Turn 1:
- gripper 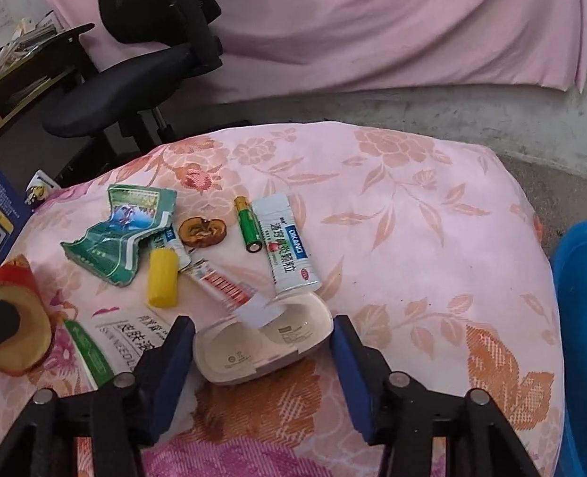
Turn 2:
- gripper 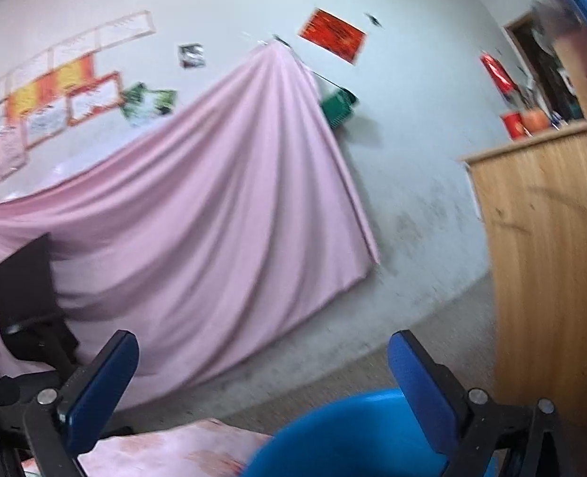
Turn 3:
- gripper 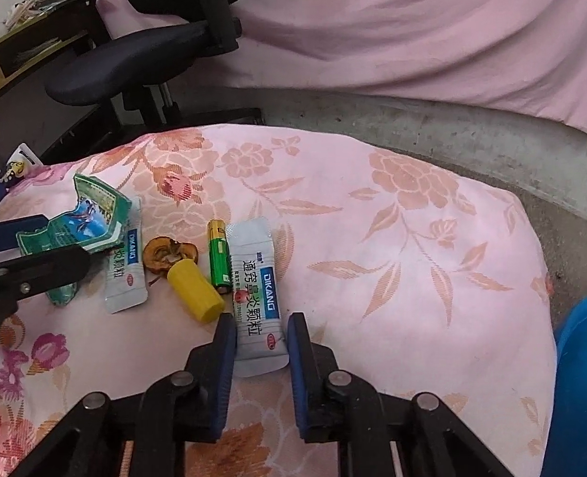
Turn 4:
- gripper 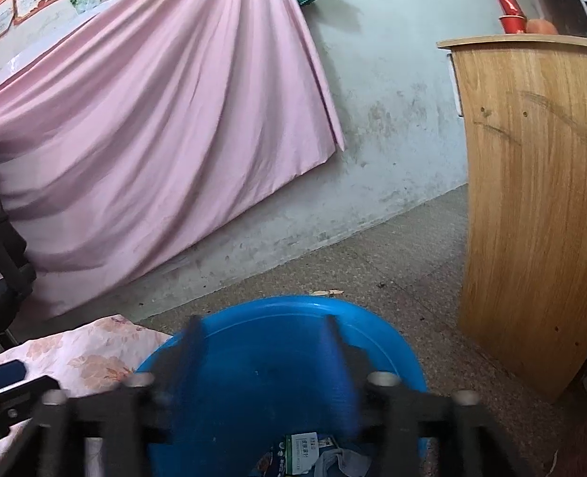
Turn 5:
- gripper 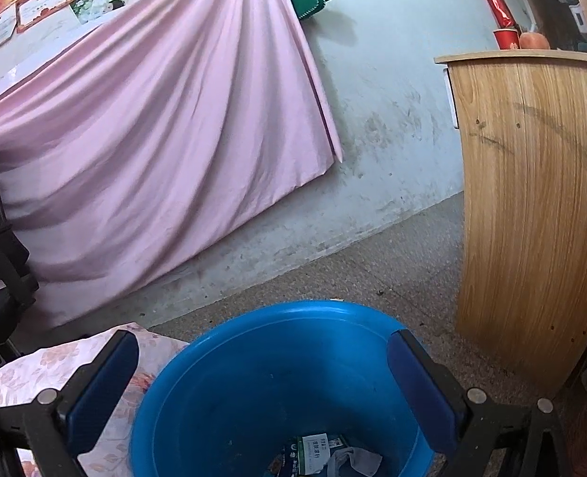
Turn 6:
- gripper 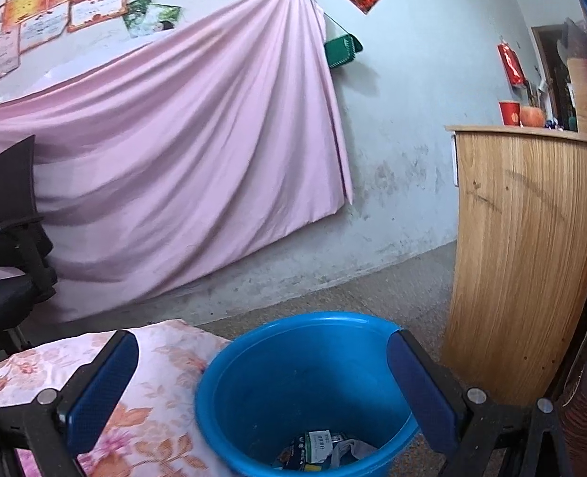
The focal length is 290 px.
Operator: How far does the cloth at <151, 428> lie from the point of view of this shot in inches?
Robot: ~7.7 inches
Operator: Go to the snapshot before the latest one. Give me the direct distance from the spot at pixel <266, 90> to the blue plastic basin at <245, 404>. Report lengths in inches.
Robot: ~38.1 inches
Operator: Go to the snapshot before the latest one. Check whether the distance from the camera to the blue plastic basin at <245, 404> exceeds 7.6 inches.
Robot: Yes
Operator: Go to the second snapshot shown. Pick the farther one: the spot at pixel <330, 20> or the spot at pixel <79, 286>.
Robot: The spot at pixel <330, 20>
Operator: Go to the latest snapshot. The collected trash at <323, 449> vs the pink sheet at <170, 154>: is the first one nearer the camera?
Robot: Yes
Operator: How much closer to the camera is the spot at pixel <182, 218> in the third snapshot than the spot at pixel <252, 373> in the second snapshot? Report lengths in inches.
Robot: 37.6 inches
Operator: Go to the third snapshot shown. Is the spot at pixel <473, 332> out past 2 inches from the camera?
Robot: Yes
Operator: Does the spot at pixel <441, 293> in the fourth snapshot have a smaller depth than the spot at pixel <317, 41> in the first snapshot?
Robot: No
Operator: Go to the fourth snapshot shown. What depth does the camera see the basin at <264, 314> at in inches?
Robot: ~12.0 inches
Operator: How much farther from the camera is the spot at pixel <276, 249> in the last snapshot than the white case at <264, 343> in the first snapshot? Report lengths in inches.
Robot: 46.3 inches
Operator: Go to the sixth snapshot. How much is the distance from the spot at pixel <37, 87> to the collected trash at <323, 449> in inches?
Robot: ~60.1 inches
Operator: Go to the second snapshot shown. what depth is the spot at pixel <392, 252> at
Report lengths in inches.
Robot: ~52.5 inches
